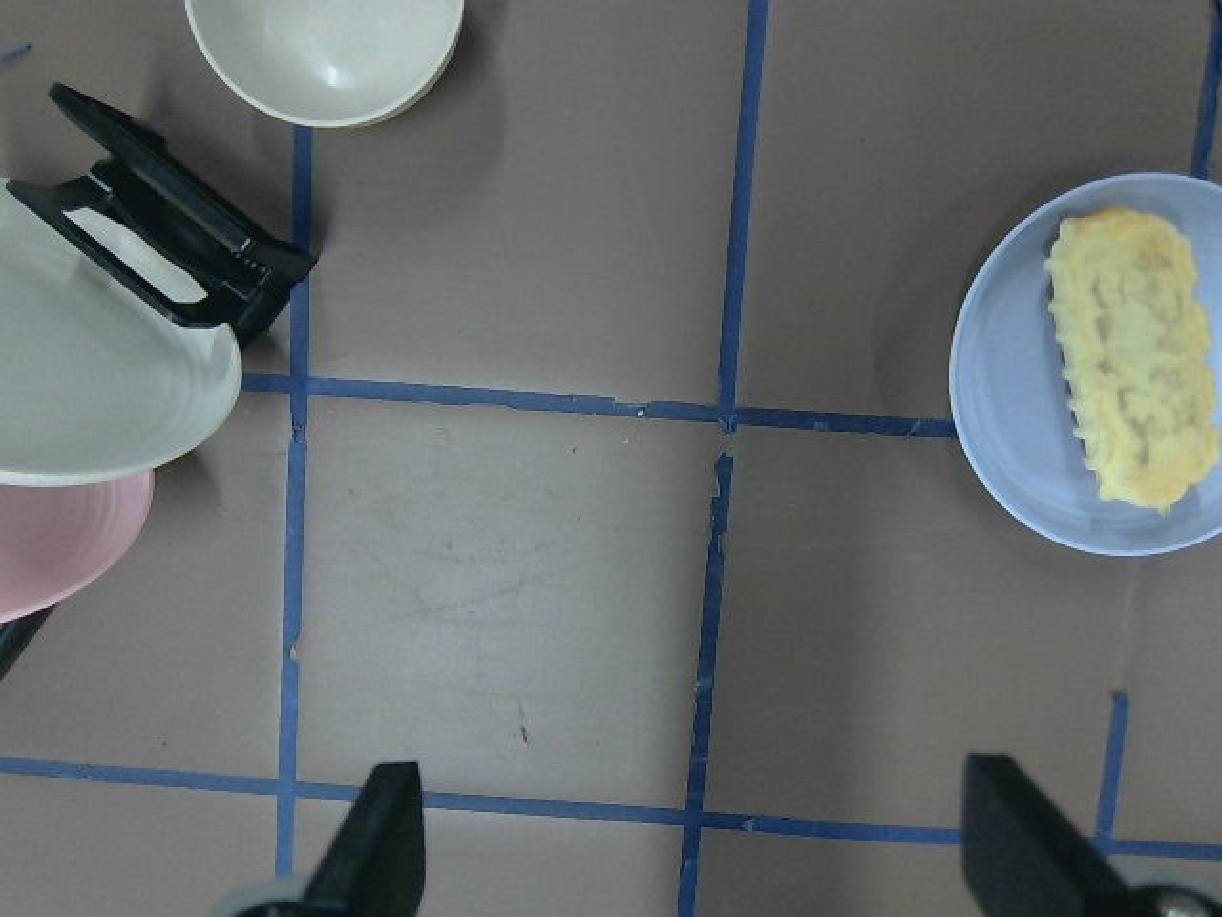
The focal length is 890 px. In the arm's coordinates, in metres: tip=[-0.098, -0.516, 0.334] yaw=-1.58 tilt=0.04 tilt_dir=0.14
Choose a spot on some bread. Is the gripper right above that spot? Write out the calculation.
Bread: pixel (1131, 319)
Where the gripper would land: (647, 520)
Offset right in the picture ≈ 0.240 m
Offset up in the picture ≈ 0.102 m
Picture right, in the arm's axes = (cos(yaw), sin(yaw)) = (cos(-1.58), sin(-1.58)) = (-0.009, -1.000)
Picture up, in the arm's axes = (-sin(yaw), cos(yaw)) = (1.000, -0.009)
Move = offset right × picture right + offset up × picture up = 0.240 × (-0.009, -1.000) + 0.102 × (1.000, -0.009) = (0.100, -0.241) m
Target = tip + move = (-0.098, -0.516) + (0.100, -0.241) = (0.002, -0.757) m
Distance to move = √(0.100² + (-0.241)²) = 0.261 m
Lined up (within 0.02 m)? 0.261 ≥ 0.02, so no
